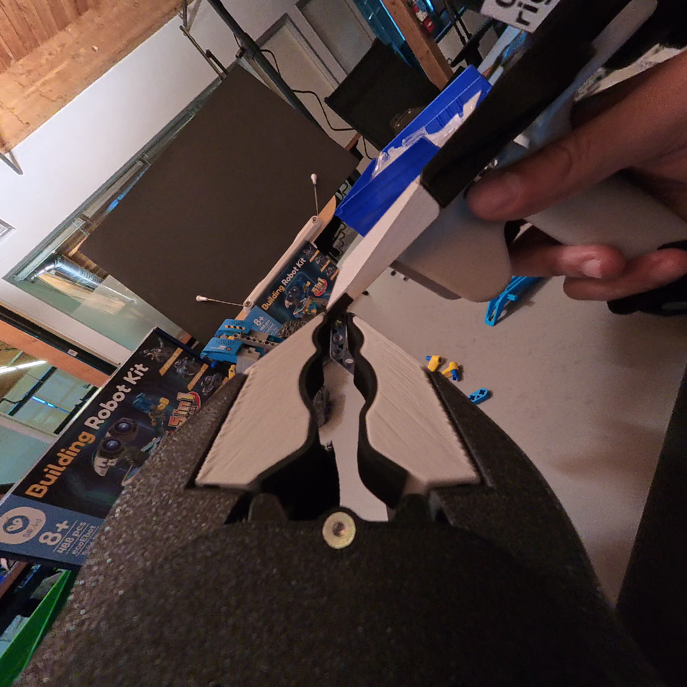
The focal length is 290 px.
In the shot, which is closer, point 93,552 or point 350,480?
point 93,552

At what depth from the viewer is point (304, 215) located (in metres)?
0.523

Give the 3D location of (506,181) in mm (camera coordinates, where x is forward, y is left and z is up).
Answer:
(104, -58, 58)

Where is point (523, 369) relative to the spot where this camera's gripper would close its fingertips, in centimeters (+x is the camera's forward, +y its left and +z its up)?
(4.7, -12.5, -3.2)

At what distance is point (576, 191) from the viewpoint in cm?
10.5

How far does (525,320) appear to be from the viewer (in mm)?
222

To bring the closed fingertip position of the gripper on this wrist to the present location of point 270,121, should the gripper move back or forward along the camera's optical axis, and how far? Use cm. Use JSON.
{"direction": "forward", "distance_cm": 37.3}

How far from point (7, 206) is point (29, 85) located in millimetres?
1174

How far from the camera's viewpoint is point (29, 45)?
105.73 inches

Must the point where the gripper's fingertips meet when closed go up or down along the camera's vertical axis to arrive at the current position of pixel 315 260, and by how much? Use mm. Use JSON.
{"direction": "up", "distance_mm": 137}

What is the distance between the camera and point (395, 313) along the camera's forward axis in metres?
0.381

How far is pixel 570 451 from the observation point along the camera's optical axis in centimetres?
15.2

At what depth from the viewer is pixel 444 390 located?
0.088 metres

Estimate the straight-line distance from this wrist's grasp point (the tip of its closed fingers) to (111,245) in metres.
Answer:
0.553

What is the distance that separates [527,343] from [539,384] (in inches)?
1.46

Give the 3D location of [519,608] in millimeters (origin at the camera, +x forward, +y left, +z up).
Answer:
(43, -26, -39)

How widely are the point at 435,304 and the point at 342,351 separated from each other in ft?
0.705

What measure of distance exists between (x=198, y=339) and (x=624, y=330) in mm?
535

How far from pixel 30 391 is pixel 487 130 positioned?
501.7 cm

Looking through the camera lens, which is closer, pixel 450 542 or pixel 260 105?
pixel 450 542

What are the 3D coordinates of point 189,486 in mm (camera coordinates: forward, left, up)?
(62, 33, -31)

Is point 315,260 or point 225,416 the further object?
point 315,260

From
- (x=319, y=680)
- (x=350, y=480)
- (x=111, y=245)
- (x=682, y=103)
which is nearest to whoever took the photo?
(x=319, y=680)

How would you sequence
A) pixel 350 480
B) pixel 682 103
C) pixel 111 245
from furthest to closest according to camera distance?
pixel 111 245, pixel 350 480, pixel 682 103

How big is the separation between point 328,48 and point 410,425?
5983mm

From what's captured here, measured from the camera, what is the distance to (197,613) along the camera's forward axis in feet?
0.138

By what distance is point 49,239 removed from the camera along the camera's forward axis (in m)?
3.031
